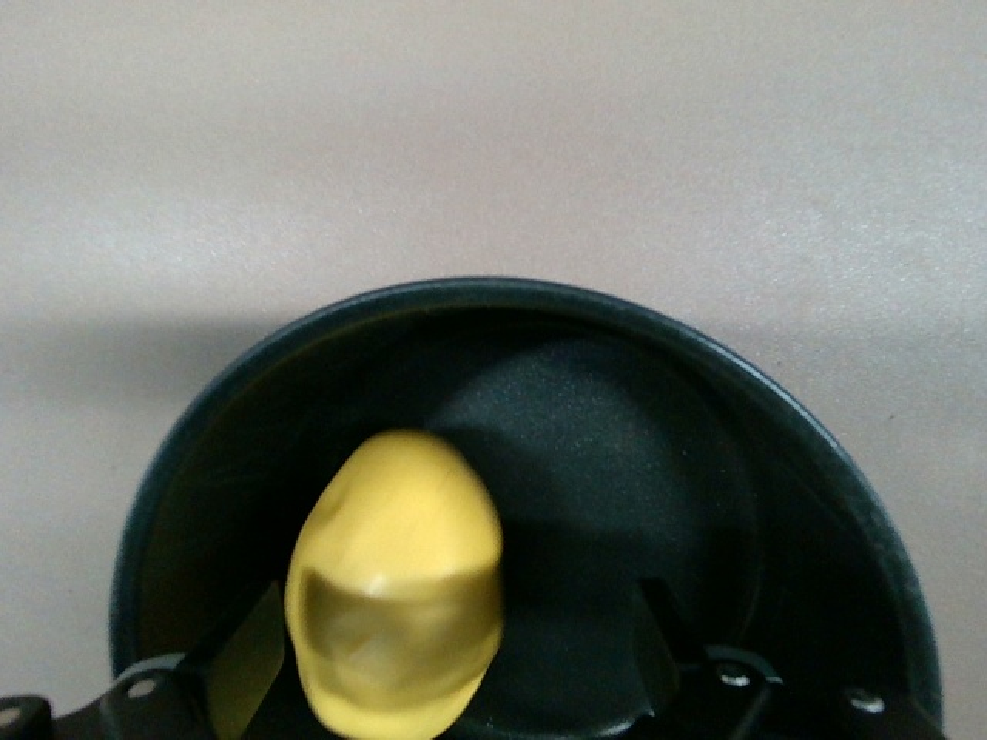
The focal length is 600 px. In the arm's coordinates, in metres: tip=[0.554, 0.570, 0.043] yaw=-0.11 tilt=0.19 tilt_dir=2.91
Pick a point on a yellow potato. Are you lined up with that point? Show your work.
Yellow potato: at (392, 592)
Where the gripper would land: (458, 589)
Error right in the image ≈ -0.011 m
Error up in the image ≈ 0.007 m
Image right, in the arm's axes = (cos(yaw), sin(yaw)) = (cos(-0.11), sin(-0.11)) = (0.994, -0.110)
Image up, in the arm's axes = (-sin(yaw), cos(yaw)) = (0.110, 0.994)
Move = error right × image right + error up × image up = -0.011 × (0.994, -0.110) + 0.007 × (0.110, 0.994) = (-0.010, 0.008) m
Goal = tip + move = (0.554, 0.570) + (-0.010, 0.008) = (0.544, 0.578) m
Distance to move = √((-0.010)² + 0.008²) = 0.013 m
Lined up (within 0.02 m)? 0.013 < 0.02, so yes
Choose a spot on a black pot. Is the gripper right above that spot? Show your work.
Black pot: at (636, 454)
Where the gripper would land: (458, 589)
Error right in the image ≈ 0.050 m
Error up in the image ≈ 0.031 m
Image right, in the arm's axes = (cos(yaw), sin(yaw)) = (cos(-0.11), sin(-0.11)) = (0.994, -0.110)
Image up, in the arm's axes = (-sin(yaw), cos(yaw)) = (0.110, 0.994)
Move = error right × image right + error up × image up = 0.050 × (0.994, -0.110) + 0.031 × (0.110, 0.994) = (0.053, 0.025) m
Goal = tip + move = (0.554, 0.570) + (0.053, 0.025) = (0.607, 0.595) m
Distance to move = √(0.053² + 0.025²) = 0.059 m
Lined up (within 0.02 m)? 0.059 ≥ 0.02, so no
